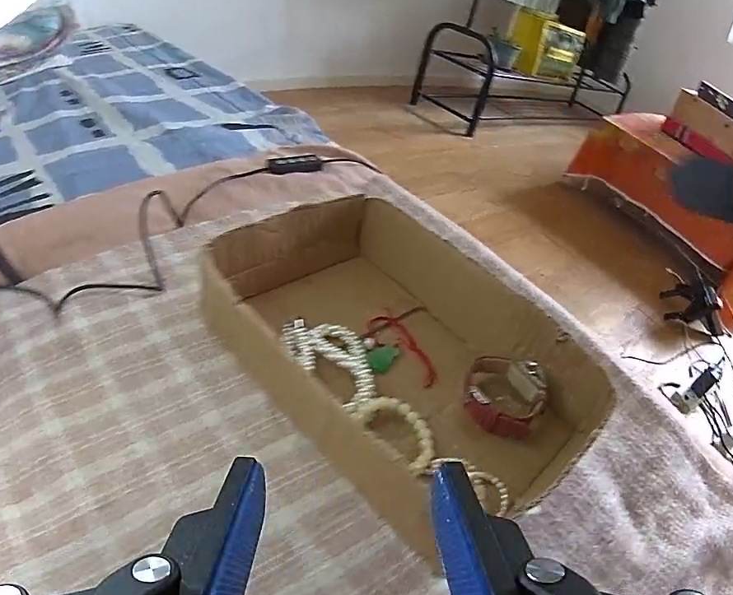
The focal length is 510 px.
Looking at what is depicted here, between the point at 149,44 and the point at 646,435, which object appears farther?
the point at 149,44

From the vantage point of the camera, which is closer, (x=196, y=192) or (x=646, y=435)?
(x=646, y=435)

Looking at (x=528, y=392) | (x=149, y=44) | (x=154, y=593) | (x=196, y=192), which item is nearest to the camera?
(x=154, y=593)

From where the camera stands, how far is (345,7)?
1718 mm

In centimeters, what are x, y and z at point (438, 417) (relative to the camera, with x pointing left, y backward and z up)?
(-4.8, -33.0, -7.9)

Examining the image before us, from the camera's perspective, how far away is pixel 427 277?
41.2 centimetres

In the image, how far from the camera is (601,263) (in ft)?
4.24

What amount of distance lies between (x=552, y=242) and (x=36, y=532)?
1.32 metres

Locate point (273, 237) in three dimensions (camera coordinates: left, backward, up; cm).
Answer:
(6.9, -37.7, 4.6)

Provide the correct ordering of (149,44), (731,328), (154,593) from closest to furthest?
(154,593) < (149,44) < (731,328)

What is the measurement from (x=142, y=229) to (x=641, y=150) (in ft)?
4.99

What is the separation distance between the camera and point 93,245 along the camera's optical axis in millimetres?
398

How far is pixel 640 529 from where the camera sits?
299 mm

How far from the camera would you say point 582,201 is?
1603 millimetres

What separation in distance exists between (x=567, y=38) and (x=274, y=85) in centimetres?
129.5

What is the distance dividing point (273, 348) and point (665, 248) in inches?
63.74

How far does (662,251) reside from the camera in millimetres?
1479

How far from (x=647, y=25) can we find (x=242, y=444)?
3380mm

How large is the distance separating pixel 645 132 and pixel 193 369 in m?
1.72

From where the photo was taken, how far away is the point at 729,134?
1.42m

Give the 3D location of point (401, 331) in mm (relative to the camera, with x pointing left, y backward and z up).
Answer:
(-27, -389, -26)

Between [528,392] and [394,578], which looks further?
[528,392]

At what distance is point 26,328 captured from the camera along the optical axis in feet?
1.03
